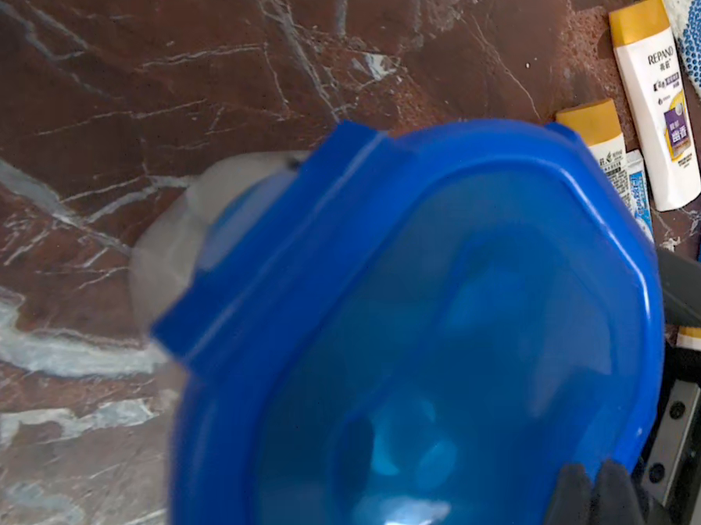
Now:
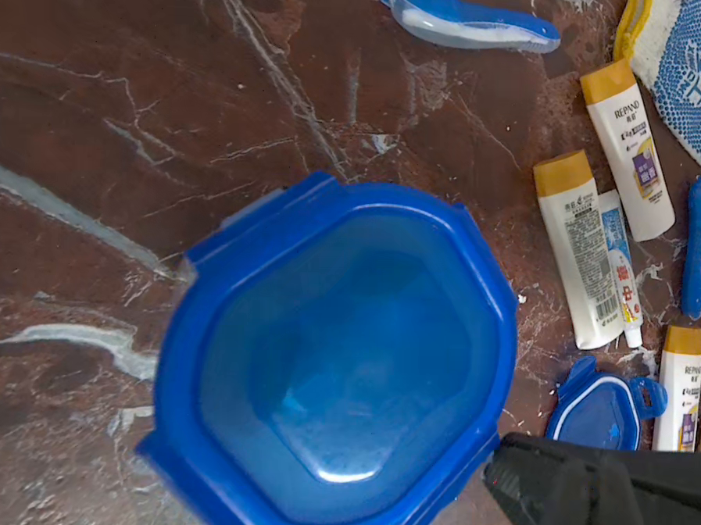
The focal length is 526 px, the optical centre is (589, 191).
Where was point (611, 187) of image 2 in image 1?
[636, 147]
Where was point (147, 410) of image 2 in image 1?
[41, 417]
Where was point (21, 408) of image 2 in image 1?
out of view
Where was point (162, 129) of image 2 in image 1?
[66, 9]
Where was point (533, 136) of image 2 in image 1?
[554, 78]
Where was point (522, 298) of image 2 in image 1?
hidden
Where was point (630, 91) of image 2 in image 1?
[664, 35]
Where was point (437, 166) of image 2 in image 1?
[445, 103]
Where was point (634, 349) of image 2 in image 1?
hidden
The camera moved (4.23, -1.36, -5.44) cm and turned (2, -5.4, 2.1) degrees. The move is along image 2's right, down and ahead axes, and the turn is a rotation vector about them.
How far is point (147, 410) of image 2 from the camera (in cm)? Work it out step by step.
Same point in image 1: (41, 417)
Lens distortion: small, but non-square pixels can throw off triangulation
Estimated depth ≈ 21.6 cm
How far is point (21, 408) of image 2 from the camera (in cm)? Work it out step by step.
Same point in image 1: out of view, so can't triangulate
Estimated depth ≈ 19.3 cm
